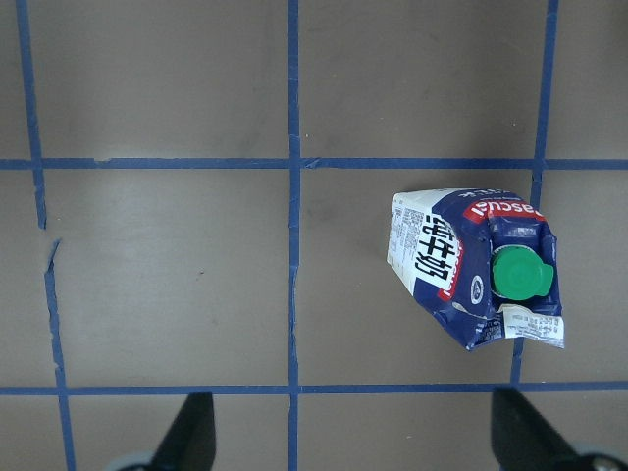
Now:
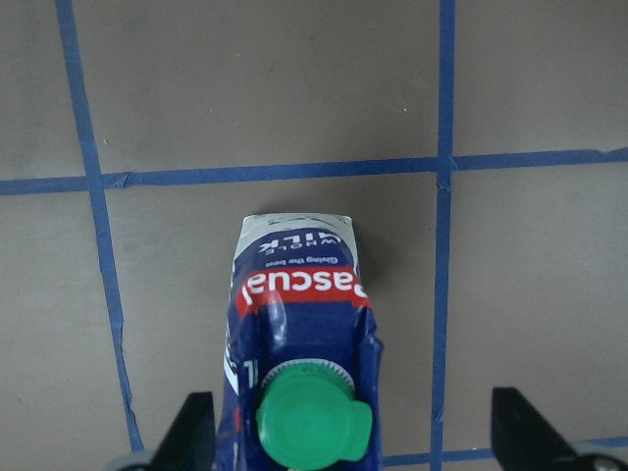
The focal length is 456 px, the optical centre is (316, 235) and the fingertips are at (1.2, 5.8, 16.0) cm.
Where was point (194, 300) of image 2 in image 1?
[352, 252]
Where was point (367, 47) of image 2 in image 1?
[492, 81]
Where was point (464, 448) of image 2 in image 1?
[535, 381]
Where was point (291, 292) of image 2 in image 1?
[503, 211]
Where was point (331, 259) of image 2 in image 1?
[516, 198]
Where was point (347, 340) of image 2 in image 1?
[536, 236]
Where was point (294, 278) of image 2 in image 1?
[502, 205]
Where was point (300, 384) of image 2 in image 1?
[516, 254]
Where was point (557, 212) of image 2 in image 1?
[615, 203]
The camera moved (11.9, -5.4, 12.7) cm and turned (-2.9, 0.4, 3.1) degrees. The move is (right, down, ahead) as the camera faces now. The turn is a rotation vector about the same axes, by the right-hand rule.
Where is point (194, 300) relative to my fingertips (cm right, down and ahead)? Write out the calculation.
Same point in image 1: (352, 252)
Lens distortion: small
With the camera's turn undone = (352, 252) rotated by (2.9, -0.4, -3.1) degrees = (349, 227)
Shift in x = 349 - 194 = 155 px
Pixels from centre = 349 - 316 = 33 px
Depth = (focal length * move right - pixels from centre * move ahead) / shift = (456 * 11.9 - 33 * 12.7) / 155 = (5426.4 - 419.1) / 155 = 5007.3 / 155 = 32.3 cm
Right of the camera = (x - centre x) * depth / focal length = (194 - 316) * 32.3 / 456 = -8.6 cm
Down from the camera = (y - centre y) * depth / focal length = (300 - 235) * 32.3 / 456 = 4.6 cm
Offset = (right, down, depth) - fingertips = (-8.6, 4.6, 32.3) - (1.2, 5.8, 16.0) = (-9.8, -1.2, 16.3) cm
Between the fingers? no
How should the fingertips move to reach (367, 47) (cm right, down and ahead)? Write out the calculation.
Same point in image 1: (492, 81)
Lens distortion: small
With the camera's turn undone = (492, 81) rotated by (2.9, -0.4, -3.1) degrees = (482, 46)
Shift in x = 482 - 367 = 115 px
Pixels from centre = 482 - 316 = 166 px
Depth = (focal length * move right - pixels from centre * move ahead) / shift = (456 * 11.9 - 166 * 12.7) / 115 = (5426.4 - 2108.2) / 115 = 3318.2 / 115 = 28.9 cm
Right of the camera = (x - centre x) * depth / focal length = (367 - 316) * 28.9 / 456 = 3.2 cm
Down from the camera = (y - centre y) * depth / focal length = (47 - 235) * 28.9 / 456 = -11.9 cm
Offset = (right, down, depth) - fingertips = (3.2, -11.9, 28.9) - (1.2, 5.8, 16.0) = (2.0, -17.7, 12.9) cm
Between the fingers? no
